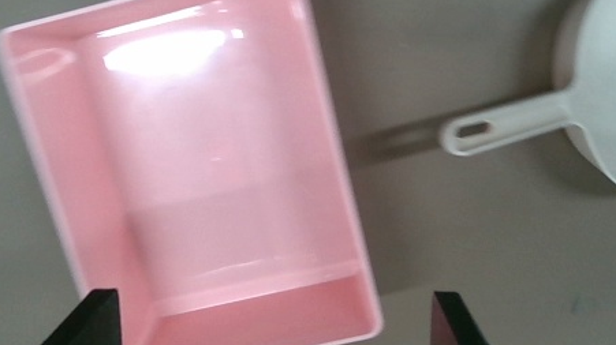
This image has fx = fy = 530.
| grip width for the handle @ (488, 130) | 0.032 meters |
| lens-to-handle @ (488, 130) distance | 0.445 meters |
